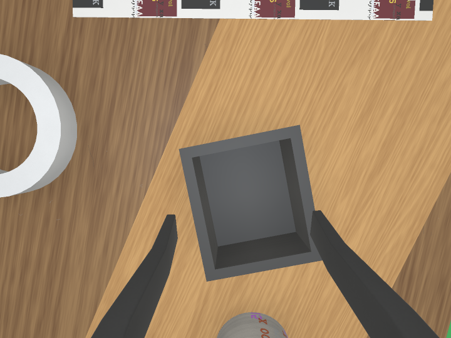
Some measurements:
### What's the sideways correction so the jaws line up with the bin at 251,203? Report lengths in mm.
13 to the right

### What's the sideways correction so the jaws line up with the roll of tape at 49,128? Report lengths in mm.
146 to the left

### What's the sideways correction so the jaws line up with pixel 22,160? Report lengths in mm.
186 to the left

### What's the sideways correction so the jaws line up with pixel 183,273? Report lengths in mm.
47 to the left

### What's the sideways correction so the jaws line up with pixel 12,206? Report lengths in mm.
197 to the left

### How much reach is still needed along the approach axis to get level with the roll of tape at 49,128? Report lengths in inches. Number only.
3.3

